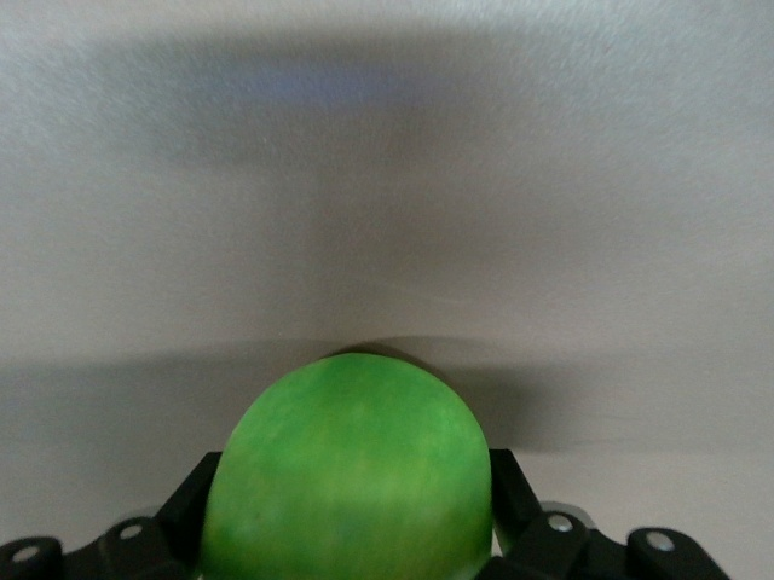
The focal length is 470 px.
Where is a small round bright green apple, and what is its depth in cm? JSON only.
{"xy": [353, 476], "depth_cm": 10.4}
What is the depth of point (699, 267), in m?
0.128
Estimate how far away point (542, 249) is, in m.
0.130
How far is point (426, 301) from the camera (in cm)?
14.0
